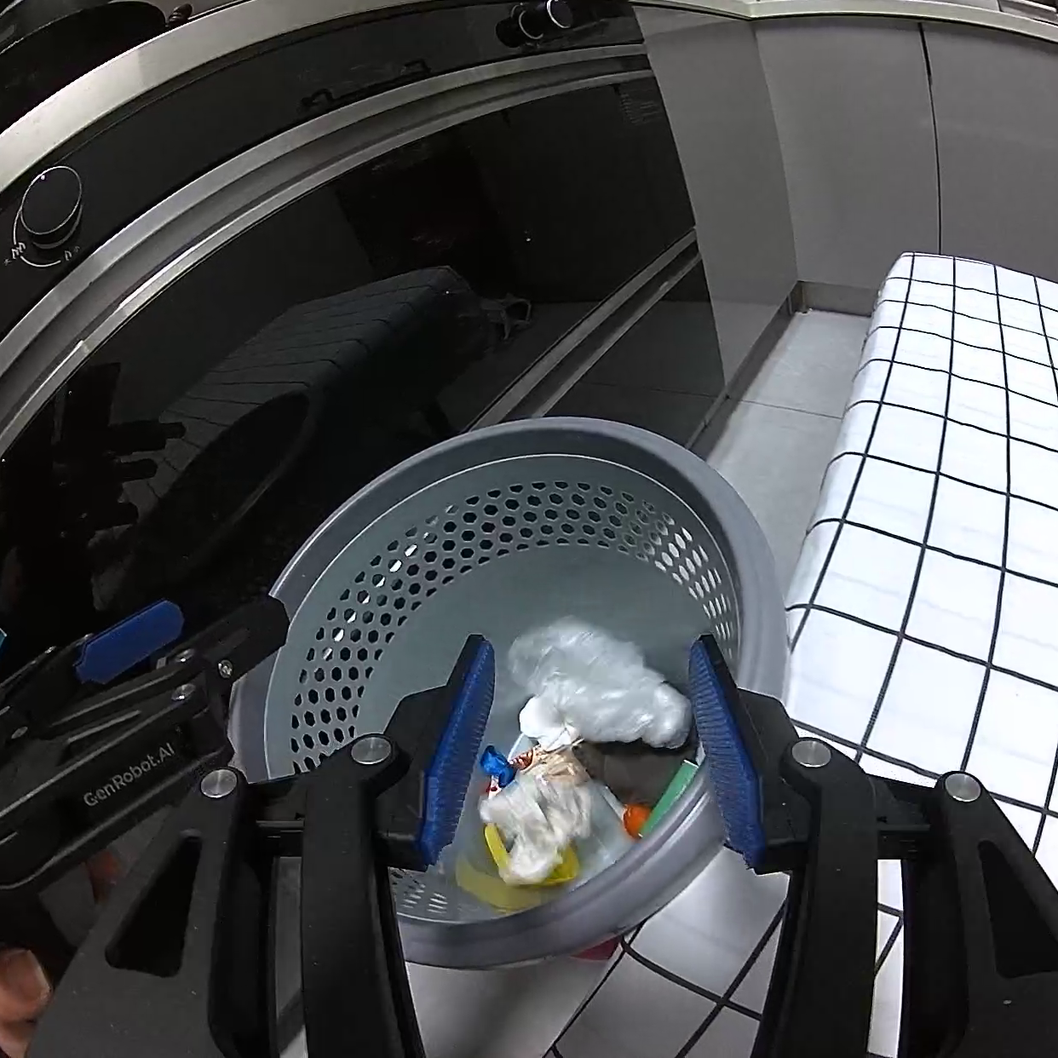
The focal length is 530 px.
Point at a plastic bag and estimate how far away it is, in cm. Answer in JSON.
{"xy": [589, 682], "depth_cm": 38.2}
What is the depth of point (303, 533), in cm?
33.8
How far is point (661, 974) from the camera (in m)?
0.116
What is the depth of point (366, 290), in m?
0.324
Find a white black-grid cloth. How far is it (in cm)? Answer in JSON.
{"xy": [1030, 590], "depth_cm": 15.8}
